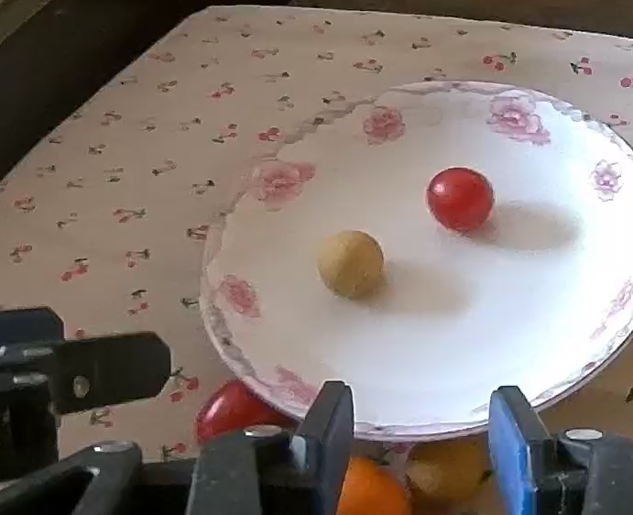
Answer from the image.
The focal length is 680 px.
Prompt: How much depth separates the point at (410, 469) from the point at (278, 345)? Measure in mm. Return JSON.
Response: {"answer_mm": 51}

Prompt: The point at (400, 276) and the point at (131, 68): which of them is farther from the lens? Return JSON.
Response: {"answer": "point at (131, 68)"}

Prompt: which of the point at (90, 464) and the point at (541, 129) does the camera see from farther away
Return JSON.
Response: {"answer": "point at (541, 129)"}

Prompt: What's the distance to the point at (20, 155) from the camera position? Measure in mm. Return JSON.
Response: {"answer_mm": 450}

